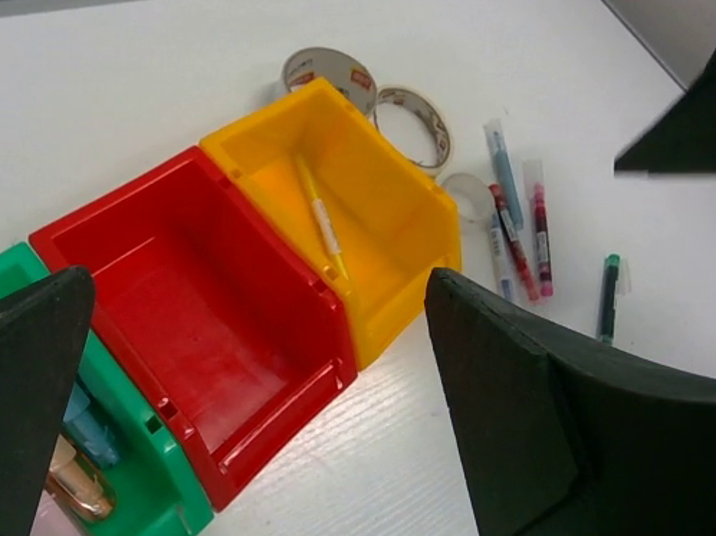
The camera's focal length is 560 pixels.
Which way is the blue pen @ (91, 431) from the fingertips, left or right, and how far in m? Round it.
Left by 0.10 metres.
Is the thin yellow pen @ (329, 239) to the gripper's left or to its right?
Right.
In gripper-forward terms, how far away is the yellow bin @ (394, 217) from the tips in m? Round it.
0.18 metres.
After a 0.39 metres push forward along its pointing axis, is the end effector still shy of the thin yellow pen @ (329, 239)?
No.
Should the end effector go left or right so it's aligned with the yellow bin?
Right.
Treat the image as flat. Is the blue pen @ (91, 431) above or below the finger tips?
Below.
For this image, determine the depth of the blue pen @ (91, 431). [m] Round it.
0.32 metres.
